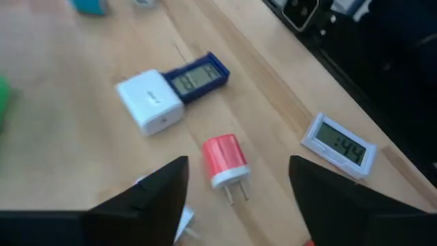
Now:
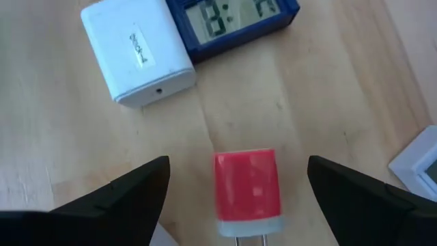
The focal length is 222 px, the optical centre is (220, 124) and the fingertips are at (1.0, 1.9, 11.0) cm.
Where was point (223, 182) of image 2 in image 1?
[211, 150]
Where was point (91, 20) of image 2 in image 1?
[124, 87]
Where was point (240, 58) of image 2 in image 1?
[205, 103]
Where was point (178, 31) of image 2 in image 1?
[172, 87]
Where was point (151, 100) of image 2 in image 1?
[160, 128]
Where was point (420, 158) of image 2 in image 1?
[311, 129]
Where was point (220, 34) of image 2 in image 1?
[192, 89]
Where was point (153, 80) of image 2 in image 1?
[164, 110]
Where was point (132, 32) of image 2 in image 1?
[149, 90]
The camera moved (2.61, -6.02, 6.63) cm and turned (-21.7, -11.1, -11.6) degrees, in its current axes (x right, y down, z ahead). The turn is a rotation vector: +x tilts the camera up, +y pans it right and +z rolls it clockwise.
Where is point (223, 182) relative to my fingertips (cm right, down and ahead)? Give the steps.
Same point in image 1: (211, 150)
Lens distortion: small
Corrected for the turn = (211, 150) rotated by (21.7, 11.1, 11.6) degrees = (258, 67)
Parallax in y = 67 - 182 = -115 px
Pixels from centre = 67 - 124 = -57 px
Depth = (focal length * move down - pixels from centre * move ahead) / parallax = (222 * (-6.02) - (-57) * 6.63) / (-115) = (-1336.44 - (-377.91)) / (-115) = -958.53 / (-115) = 8.3 cm
Right of the camera = (x - centre x) * depth / focal length = (223 - 220) * 8.3 / 222 = 0.1 cm
Down from the camera = (y - centre y) * depth / focal length = (182 - 124) * 8.3 / 222 = 2.2 cm
From the fingertips = (right, down, depth) - fingertips = (0.1, 2.2, 8.3) - (1.0, 1.9, 11.0) = (-0.9, 0.3, -2.7) cm
Would closing now pinch that exact spot? maybe
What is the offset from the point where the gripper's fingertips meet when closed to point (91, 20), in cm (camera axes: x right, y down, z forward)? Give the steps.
Same point in image 1: (124, 87)
Lens distortion: small
Corrected for the turn = (124, 87) rotated by (21.7, 11.1, 11.6) degrees = (180, -21)
Parallax in x = 180 - 91 = 89 px
Pixels from centre = 180 - 220 = -40 px
Depth = (focal length * move right - pixels from centre * move ahead) / parallax = (222 * 2.61 - (-40) * 6.63) / 89 = (579.42 - (-265.2)) / 89 = 844.62 / 89 = 9.5 cm
Right of the camera = (x - centre x) * depth / focal length = (91 - 220) * 9.5 / 222 = -5.5 cm
Down from the camera = (y - centre y) * depth / focal length = (20 - 124) * 9.5 / 222 = -4.5 cm
From the fingertips = (right, down, depth) - fingertips = (-5.5, -4.5, 9.5) - (1.0, 1.9, 11.0) = (-6.5, -6.4, -1.5) cm
Would closing now pinch that exact spot? no
